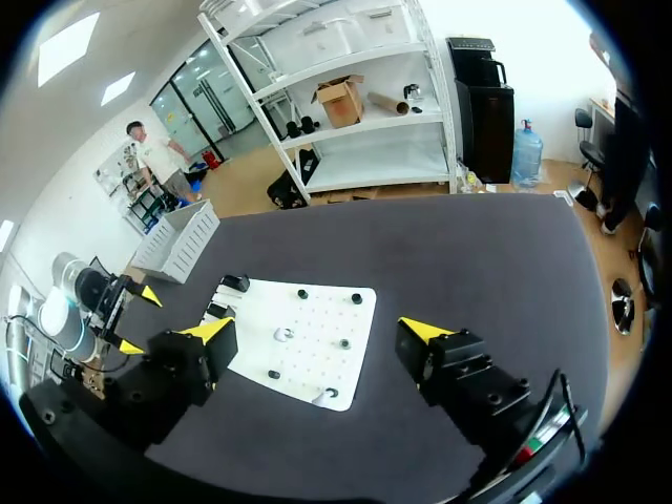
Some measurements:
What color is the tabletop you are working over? Dark grey
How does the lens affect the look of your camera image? The wide-angle lens bends the scene and leaves dark, rounded corners.
Check whether the board at pixel 271,336 lies at a greater depth than point 445,188. no
i need the depth for point 257,181
In feet, please. 8.5 feet
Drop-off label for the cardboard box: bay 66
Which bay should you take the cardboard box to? Bay 66
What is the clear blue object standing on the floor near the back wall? A large water bottle
